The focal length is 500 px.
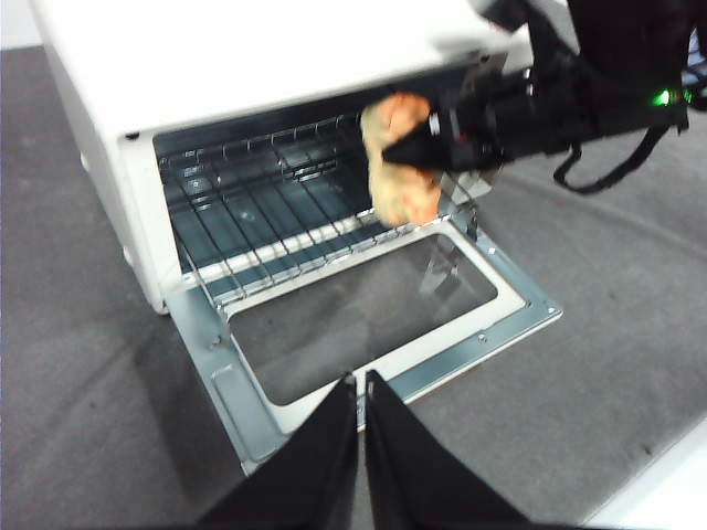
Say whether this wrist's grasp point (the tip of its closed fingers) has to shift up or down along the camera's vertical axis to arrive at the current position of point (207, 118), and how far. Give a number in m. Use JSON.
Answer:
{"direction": "up", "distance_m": 0.111}

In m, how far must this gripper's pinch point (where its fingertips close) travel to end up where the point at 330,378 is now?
0.293

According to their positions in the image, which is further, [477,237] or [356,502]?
[477,237]

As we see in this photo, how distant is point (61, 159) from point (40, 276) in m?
0.154

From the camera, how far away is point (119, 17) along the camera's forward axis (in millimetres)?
317

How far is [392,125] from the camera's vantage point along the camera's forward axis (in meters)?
0.363

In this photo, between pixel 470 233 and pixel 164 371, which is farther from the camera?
pixel 470 233

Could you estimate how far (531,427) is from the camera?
409 mm

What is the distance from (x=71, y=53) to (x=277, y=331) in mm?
246

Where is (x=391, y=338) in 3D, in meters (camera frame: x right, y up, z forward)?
(0.026, -0.064, 0.441)

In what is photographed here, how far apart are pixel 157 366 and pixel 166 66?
0.225m

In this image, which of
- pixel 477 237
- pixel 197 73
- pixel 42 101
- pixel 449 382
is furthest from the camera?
pixel 42 101

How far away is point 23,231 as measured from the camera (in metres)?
0.458

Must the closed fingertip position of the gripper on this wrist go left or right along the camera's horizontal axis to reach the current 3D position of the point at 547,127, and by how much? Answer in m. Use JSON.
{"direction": "right", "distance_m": 0.116}

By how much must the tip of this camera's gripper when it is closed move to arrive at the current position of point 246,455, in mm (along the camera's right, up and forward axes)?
(-74, -91, 195)

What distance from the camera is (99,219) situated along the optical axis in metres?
0.479

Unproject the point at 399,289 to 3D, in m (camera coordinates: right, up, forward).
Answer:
(0.036, -0.023, 0.476)

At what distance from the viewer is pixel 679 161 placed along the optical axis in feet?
2.273

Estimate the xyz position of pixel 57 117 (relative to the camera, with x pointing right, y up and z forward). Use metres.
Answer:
(-0.338, 0.165, 0.561)

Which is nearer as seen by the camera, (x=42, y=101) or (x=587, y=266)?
(x=587, y=266)

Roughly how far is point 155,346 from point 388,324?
195 millimetres

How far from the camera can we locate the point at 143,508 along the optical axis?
1.084ft

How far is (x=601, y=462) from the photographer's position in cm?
39.9

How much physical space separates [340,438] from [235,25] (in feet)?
1.045

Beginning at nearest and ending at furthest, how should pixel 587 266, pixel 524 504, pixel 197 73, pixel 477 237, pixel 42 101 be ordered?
pixel 197 73
pixel 524 504
pixel 477 237
pixel 587 266
pixel 42 101

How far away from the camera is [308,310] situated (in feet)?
1.463

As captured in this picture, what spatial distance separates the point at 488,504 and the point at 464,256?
45.8cm
